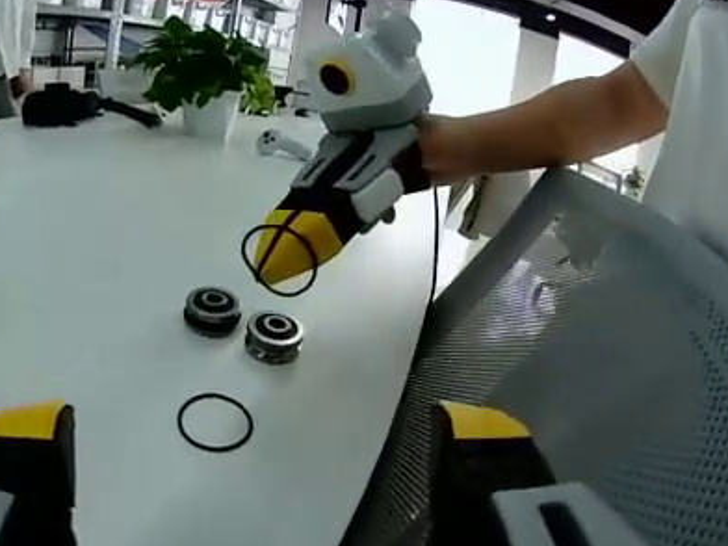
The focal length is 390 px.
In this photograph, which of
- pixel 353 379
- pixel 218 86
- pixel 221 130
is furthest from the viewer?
pixel 221 130

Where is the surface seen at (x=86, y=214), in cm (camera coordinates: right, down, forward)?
(-32.0, -6.4, 37.0)

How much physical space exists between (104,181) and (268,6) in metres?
4.382

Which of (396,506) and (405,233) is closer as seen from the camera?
(396,506)

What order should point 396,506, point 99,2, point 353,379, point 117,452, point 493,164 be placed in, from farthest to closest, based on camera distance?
point 99,2 > point 493,164 > point 353,379 > point 396,506 > point 117,452

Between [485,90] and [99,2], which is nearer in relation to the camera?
[99,2]

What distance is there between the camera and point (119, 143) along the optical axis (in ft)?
2.177

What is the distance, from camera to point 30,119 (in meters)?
0.658

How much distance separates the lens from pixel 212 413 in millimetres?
213

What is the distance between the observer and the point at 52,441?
2.72 inches

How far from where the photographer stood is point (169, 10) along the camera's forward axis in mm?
2223

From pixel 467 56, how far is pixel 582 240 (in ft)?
18.548

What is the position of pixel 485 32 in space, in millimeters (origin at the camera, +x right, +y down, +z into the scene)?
(1961, -3297, 4704)

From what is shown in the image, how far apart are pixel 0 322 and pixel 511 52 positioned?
19.837 feet

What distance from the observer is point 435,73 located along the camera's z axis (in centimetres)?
501.7

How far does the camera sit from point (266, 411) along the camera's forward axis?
0.229 meters

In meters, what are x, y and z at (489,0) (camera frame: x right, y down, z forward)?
(2.069, -3.718, 4.460)

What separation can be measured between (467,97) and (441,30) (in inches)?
40.99

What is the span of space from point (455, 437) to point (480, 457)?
1.1 cm

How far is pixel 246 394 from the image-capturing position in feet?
0.770

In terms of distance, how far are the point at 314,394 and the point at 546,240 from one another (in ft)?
0.735

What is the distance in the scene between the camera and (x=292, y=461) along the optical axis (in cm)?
20.2
